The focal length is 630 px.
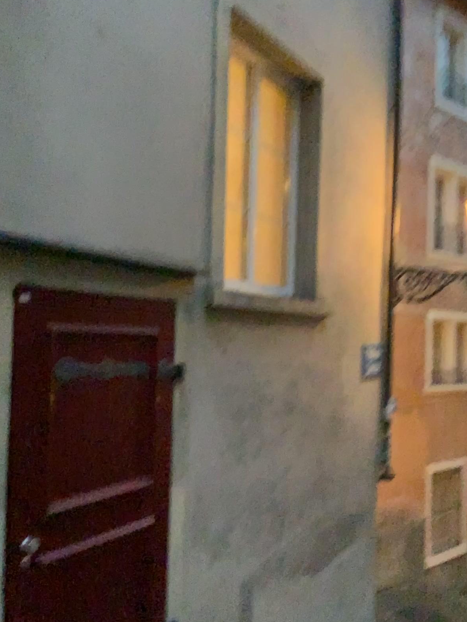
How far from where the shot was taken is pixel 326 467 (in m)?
4.60

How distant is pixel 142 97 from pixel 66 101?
548 millimetres

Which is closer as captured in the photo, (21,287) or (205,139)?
(21,287)

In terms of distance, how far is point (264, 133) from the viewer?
14.9ft

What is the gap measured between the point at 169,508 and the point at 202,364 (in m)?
0.80

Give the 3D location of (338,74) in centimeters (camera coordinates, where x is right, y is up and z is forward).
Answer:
(76, 173, 462)

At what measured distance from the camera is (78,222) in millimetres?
2630

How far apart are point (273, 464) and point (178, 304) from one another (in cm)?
138

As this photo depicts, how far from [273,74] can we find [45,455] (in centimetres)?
324

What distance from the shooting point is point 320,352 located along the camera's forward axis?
14.9ft

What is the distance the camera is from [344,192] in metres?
4.72

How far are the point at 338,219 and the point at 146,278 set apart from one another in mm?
2173

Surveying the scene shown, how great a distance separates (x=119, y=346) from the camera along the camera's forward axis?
286 cm

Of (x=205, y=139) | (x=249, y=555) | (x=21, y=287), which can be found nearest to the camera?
(x=21, y=287)

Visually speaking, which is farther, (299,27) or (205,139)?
(299,27)

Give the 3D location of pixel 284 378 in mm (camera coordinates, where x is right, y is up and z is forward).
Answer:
(343, -451, 4189)

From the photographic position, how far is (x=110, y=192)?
2803 mm

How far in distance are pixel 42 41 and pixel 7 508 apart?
182 centimetres

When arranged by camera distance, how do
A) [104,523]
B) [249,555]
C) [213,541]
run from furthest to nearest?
[249,555]
[213,541]
[104,523]

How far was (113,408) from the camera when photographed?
2870 millimetres

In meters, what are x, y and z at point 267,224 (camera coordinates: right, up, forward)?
(0.25, 0.63, 4.63)

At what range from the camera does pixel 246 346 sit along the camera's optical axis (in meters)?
3.90
